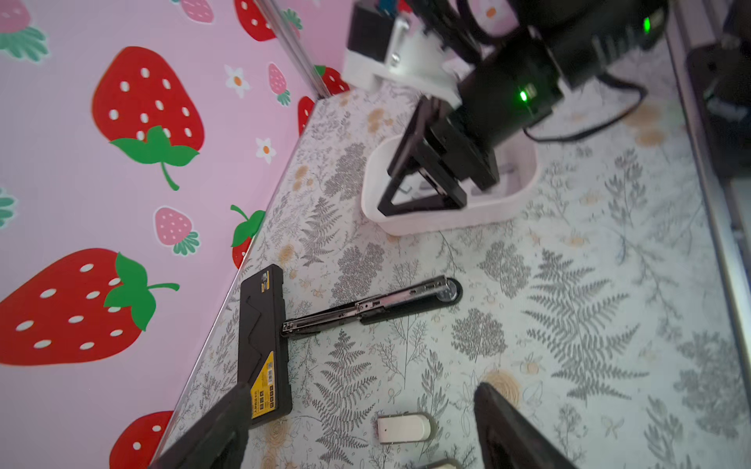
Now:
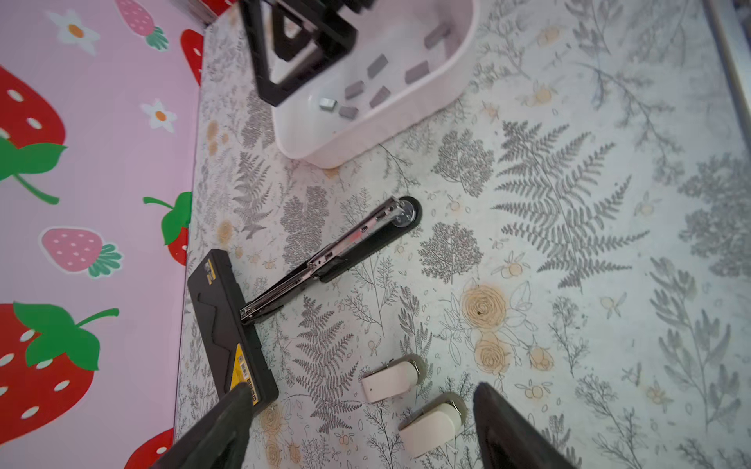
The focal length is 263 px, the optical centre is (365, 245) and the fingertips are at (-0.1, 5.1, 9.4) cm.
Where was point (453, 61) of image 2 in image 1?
[514, 196]
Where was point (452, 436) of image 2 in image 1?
out of view
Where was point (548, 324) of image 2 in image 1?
[553, 425]
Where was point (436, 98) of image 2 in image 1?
[494, 215]
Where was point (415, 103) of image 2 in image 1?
[477, 213]
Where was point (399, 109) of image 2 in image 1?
[464, 214]
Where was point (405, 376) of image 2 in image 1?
[421, 427]
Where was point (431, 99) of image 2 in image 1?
[490, 214]
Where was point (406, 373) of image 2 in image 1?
[422, 423]
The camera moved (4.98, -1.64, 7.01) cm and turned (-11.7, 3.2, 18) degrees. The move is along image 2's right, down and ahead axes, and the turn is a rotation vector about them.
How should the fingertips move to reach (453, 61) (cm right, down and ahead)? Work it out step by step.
Match in image 1: (514, 196)
Lens distortion: small, but non-square pixels can throw off triangulation
Estimated depth ≈ 22.7 cm
Right of the camera ≈ 7.6 cm
Down from the camera ≈ -14.9 cm
From the fingertips = (right, down, depth) - fingertips = (7.6, -14.9, 22.7) - (-0.1, 5.1, 9.4) = (7.7, -20.0, 13.3) cm
Between the fingers? no
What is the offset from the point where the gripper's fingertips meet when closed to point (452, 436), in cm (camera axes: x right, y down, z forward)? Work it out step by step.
Match in image 1: out of view, so can't triangulate
Estimated depth ≈ 21.3 cm
Right of the camera ≈ 7.2 cm
Down from the camera ≈ 14.5 cm
From the fingertips = (right, down, depth) - fingertips = (7.2, 14.5, 21.3) - (-0.1, 5.1, 9.4) = (7.3, 9.4, 11.9) cm
Between the fingers? no
